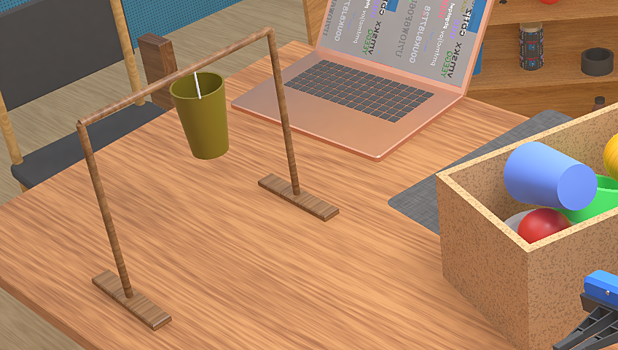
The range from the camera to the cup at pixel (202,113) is 1.47 meters.
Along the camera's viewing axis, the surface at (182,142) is 1.85 meters out.
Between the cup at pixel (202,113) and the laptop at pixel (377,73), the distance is 0.56 meters.
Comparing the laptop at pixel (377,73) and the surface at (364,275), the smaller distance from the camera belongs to the surface at (364,275).
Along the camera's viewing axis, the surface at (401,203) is 1.61 meters out.
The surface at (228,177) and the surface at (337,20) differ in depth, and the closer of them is the surface at (228,177).
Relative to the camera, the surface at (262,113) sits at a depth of 1.87 meters.
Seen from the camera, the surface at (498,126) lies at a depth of 1.76 meters.
